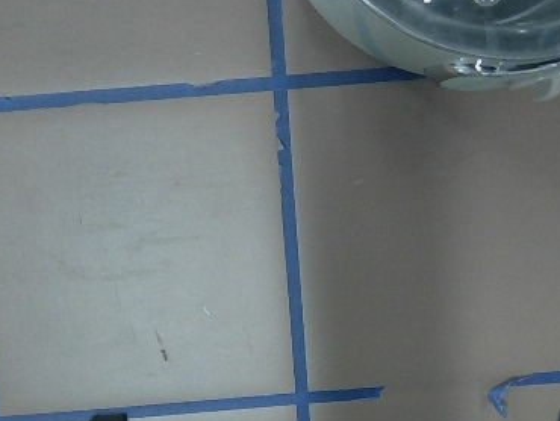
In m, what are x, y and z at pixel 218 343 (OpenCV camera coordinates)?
(-0.046, 0.100, 0.530)

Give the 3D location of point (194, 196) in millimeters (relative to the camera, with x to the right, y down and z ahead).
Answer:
(-61, -10, 511)

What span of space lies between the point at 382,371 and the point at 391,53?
0.241m

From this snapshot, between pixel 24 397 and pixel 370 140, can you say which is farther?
pixel 24 397

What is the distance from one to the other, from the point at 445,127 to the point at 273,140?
0.400 feet

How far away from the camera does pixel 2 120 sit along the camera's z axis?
0.500 meters

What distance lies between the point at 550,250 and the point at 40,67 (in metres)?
0.385

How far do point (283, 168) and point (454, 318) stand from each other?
171 millimetres

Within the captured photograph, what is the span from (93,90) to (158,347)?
0.632 feet

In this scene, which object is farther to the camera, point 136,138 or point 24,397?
point 24,397

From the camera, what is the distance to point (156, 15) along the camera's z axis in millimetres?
489

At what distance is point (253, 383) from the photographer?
0.536 m

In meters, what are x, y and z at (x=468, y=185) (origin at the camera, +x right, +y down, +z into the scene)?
(0.135, -0.018, 0.510)

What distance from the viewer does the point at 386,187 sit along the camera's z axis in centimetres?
51.0

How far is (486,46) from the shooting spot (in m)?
0.365

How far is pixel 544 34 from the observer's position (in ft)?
1.202

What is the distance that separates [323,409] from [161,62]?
0.283 m

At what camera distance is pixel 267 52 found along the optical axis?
494 millimetres

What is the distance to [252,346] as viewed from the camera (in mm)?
531

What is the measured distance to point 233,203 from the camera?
512 mm
